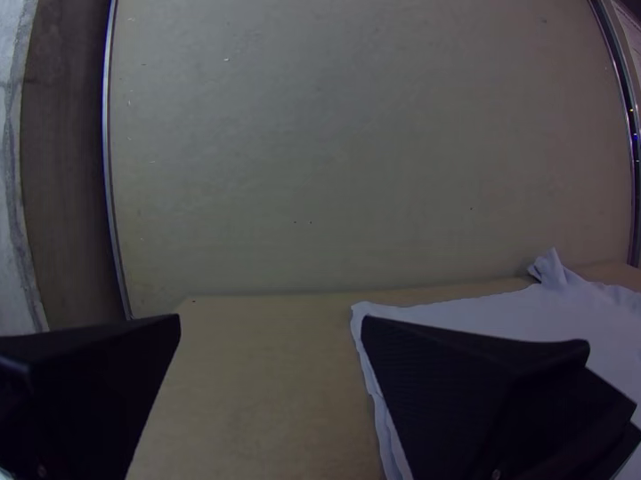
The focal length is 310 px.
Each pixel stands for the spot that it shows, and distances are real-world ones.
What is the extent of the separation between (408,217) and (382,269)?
0.112 metres

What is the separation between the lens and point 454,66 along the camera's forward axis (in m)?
0.526

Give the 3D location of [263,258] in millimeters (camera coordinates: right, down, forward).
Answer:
(-107, 35, 577)

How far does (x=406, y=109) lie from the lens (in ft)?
1.770

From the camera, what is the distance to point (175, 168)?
53.3 cm

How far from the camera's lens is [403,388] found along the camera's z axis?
78 mm

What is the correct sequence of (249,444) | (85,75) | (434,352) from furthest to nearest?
1. (85,75)
2. (249,444)
3. (434,352)

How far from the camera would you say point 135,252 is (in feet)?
1.829

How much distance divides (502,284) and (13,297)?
3.113 feet

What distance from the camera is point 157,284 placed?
574mm

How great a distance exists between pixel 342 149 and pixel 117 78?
500 mm

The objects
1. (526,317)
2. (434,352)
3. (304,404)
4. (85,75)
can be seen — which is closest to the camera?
(434,352)

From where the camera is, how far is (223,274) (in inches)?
22.76

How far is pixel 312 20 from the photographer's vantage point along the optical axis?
1.628 ft

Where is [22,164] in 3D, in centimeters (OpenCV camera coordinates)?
(-48.8, -13.3, 32.0)

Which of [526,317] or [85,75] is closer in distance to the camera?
[526,317]

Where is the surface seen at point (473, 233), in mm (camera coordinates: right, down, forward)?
(320, -14, 585)

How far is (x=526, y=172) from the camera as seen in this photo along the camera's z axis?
56.7cm

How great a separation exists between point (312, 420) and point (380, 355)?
0.613 feet

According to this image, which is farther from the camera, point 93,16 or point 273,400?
point 93,16

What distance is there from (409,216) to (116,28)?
2.516 ft

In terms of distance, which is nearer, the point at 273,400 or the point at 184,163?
the point at 273,400

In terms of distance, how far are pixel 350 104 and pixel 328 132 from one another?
0.070 meters
